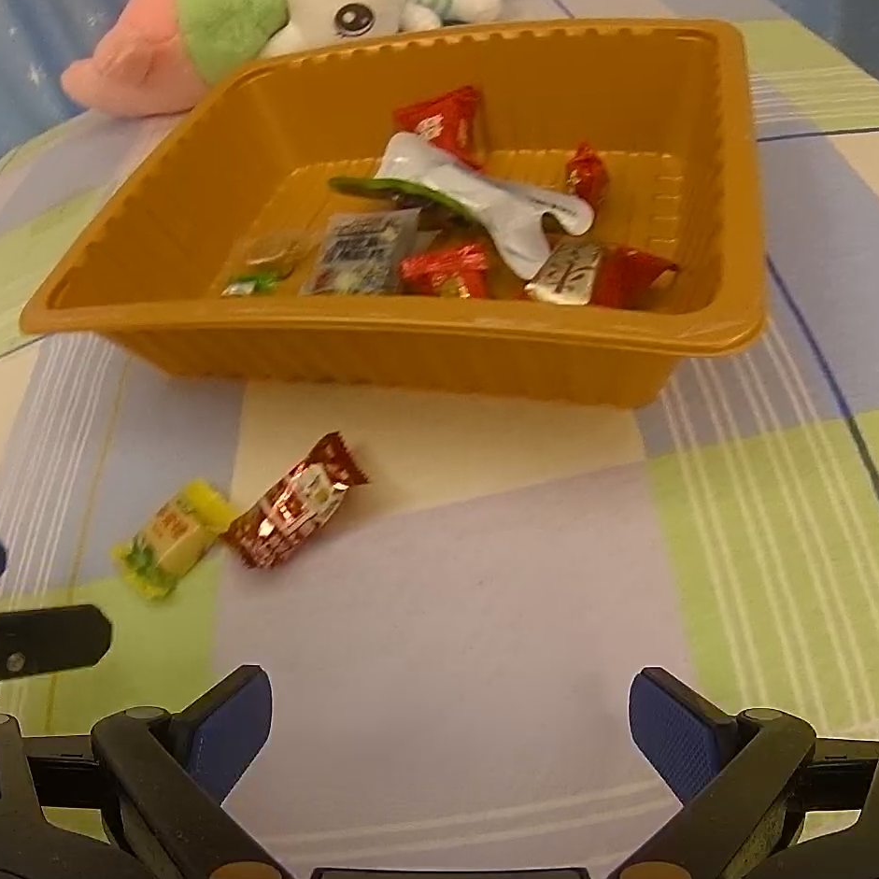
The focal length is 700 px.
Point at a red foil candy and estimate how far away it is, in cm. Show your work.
Pixel: (308, 494)
Edges: (241, 558), (351, 455)
Apparent size = √((351 - 241)² + (558 - 455)²) = 151 px
Actual size ≈ 5.0 cm
Depth = focal length × actual size / apparent size = 700 × 5.0 / 151 = 23.2 cm
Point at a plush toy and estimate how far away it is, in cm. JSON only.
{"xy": [199, 18], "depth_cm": 39.0}
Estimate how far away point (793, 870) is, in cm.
5.4
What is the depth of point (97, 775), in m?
0.079
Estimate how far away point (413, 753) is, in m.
0.185
